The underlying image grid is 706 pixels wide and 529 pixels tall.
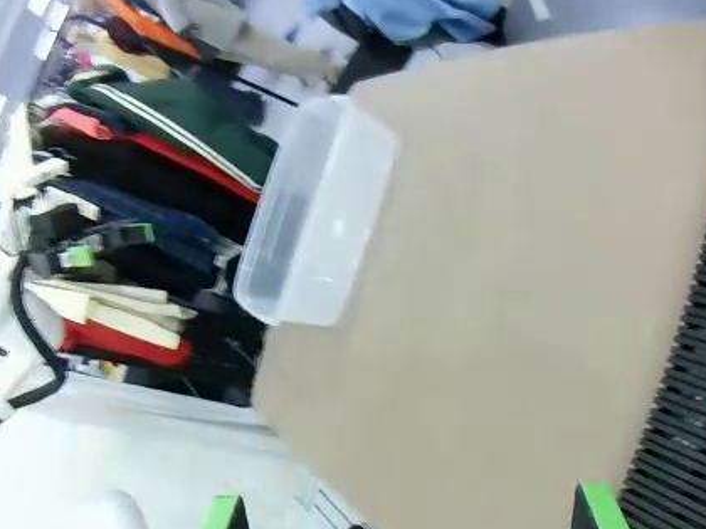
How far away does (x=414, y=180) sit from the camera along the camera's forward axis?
0.795m

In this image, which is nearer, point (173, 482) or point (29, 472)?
point (29, 472)

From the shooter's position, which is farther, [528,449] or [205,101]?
[205,101]

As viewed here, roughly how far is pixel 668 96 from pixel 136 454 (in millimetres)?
1895

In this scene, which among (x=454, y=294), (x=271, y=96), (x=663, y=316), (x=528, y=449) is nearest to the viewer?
(x=663, y=316)

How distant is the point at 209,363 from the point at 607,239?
197.5 centimetres

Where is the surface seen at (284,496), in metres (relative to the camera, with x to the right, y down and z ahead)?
(-0.266, 0.863, 2.150)

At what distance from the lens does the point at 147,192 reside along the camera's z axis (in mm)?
1851

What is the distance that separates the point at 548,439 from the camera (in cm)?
48.2

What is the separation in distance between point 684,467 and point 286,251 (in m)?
0.693

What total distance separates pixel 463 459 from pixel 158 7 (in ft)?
9.986

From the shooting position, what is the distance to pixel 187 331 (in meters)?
2.133

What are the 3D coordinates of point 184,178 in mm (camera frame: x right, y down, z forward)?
(-543, -281, 1893)

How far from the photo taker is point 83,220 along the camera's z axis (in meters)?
0.759

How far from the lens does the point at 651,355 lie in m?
0.422

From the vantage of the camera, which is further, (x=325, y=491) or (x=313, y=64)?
(x=313, y=64)

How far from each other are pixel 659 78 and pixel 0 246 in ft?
2.602

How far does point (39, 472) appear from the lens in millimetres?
1721

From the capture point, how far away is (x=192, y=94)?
1.828 meters

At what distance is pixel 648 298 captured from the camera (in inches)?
17.32

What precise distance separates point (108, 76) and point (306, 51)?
1756mm

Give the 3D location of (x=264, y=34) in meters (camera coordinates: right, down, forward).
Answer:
(-0.502, -1.287, 3.201)

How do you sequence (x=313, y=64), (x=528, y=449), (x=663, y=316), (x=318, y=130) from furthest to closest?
(x=313, y=64)
(x=318, y=130)
(x=528, y=449)
(x=663, y=316)
